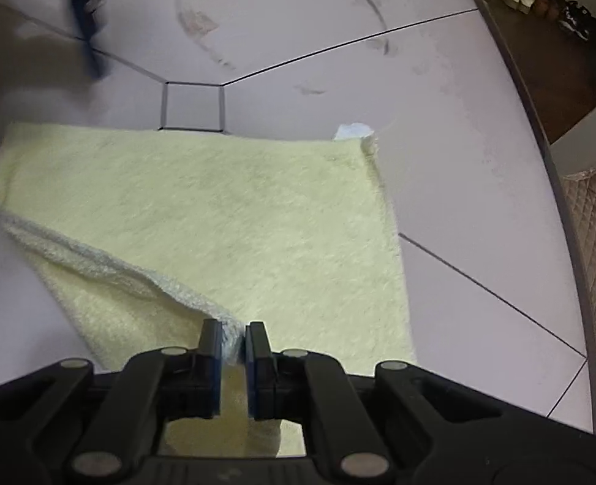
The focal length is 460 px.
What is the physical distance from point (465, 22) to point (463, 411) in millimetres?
521

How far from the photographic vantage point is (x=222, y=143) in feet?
1.04

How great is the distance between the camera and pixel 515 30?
184.2cm

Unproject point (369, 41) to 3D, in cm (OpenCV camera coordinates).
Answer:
(7.3, -19.0, 40.5)

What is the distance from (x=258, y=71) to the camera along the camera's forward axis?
351 millimetres

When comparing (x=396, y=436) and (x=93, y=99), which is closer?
(x=396, y=436)

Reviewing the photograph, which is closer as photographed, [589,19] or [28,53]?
[28,53]

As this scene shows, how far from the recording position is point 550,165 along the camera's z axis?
42.4 cm

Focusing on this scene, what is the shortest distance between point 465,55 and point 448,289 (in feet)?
0.89

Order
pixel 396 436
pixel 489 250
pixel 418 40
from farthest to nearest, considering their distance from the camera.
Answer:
1. pixel 418 40
2. pixel 489 250
3. pixel 396 436

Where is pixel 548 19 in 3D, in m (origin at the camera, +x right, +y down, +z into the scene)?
(1.434, -1.185, 2.032)

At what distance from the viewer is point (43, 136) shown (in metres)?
0.28

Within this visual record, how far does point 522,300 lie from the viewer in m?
0.35

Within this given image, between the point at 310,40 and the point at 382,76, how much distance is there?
7.2 cm

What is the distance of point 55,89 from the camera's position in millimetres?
293

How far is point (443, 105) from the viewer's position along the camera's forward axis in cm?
40.2

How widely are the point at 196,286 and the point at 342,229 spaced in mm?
110

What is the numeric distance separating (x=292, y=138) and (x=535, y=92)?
1784mm

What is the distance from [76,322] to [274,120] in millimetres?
203

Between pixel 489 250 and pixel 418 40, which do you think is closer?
pixel 489 250

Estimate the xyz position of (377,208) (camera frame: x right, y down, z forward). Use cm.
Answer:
(5.9, -2.5, 33.6)

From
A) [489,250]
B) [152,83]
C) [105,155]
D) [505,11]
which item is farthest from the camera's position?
[505,11]

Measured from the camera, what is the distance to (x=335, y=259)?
0.31 m
